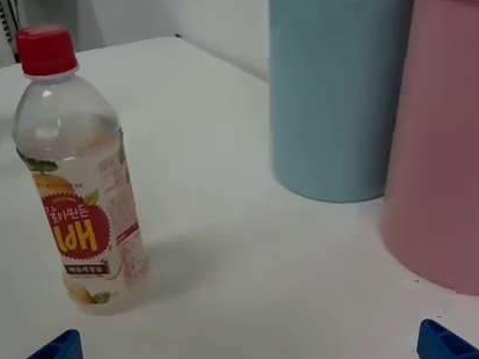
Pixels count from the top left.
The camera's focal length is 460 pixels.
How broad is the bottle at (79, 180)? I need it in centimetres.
6.1 cm
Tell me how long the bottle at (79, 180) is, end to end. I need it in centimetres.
19.5 cm
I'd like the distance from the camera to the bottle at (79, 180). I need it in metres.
0.289 m
